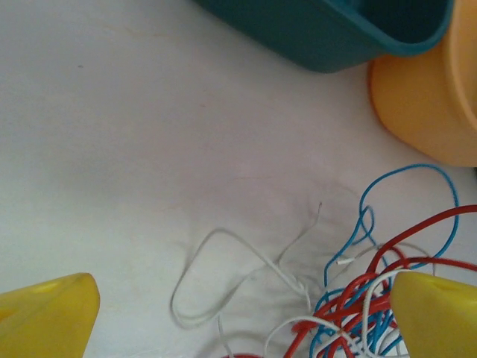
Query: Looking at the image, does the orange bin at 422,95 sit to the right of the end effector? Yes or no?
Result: yes
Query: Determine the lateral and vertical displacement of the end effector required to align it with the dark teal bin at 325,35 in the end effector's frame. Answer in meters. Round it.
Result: right: 0.04 m, up: 0.07 m
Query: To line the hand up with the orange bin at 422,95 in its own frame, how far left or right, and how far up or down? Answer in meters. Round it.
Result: right: 0.11 m, up: 0.04 m
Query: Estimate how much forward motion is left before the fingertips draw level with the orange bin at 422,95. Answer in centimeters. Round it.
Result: 12 cm
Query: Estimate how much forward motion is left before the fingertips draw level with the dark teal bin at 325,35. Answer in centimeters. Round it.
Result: 9 cm
